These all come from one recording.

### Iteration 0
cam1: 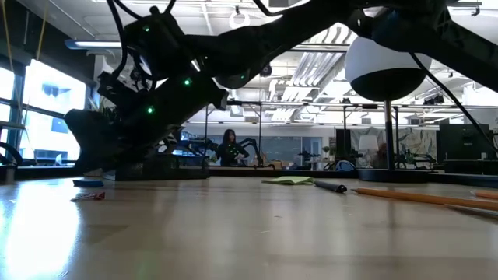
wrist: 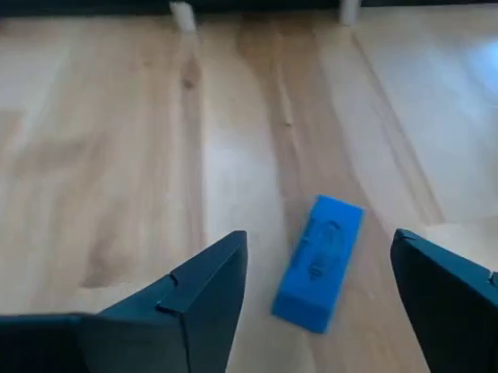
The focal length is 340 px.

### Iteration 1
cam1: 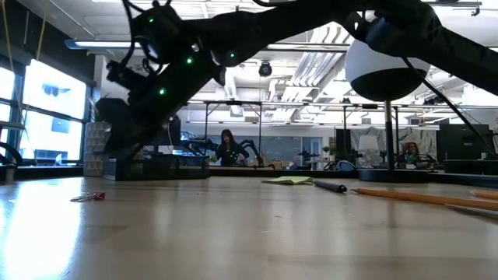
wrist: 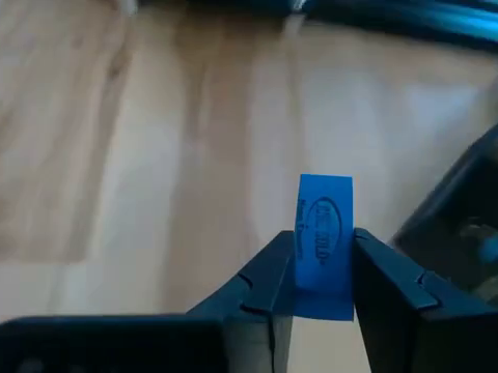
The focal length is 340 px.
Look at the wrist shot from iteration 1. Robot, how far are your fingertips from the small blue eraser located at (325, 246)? Roughly 11 mm.
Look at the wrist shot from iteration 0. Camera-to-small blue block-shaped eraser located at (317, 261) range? 122 mm.
